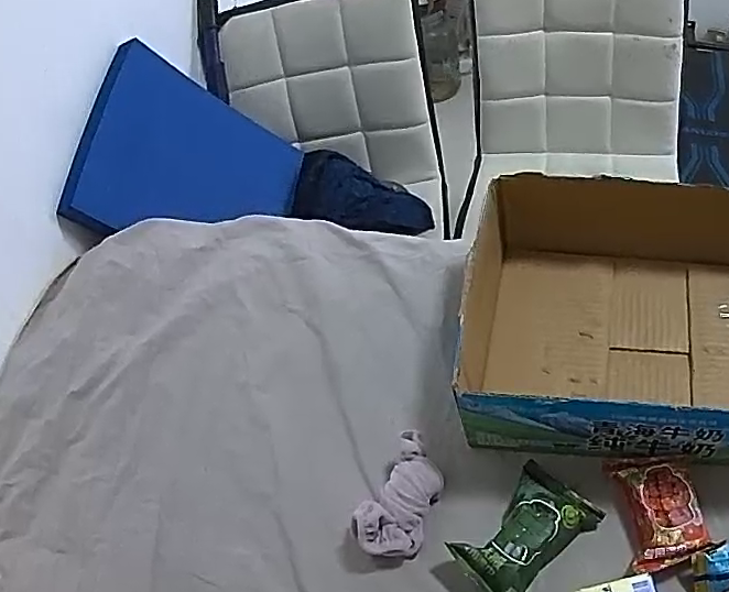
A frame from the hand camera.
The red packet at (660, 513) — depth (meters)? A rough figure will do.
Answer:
~0.49 m
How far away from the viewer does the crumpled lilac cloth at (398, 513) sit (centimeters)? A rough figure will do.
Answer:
~54 cm
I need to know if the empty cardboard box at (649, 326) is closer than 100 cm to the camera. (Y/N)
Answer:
Y
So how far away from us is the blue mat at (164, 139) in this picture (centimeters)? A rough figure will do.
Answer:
~101 cm
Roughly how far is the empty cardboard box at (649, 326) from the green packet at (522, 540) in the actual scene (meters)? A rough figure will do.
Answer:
~0.27 m
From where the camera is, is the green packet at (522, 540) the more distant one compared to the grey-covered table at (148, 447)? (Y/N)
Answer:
N
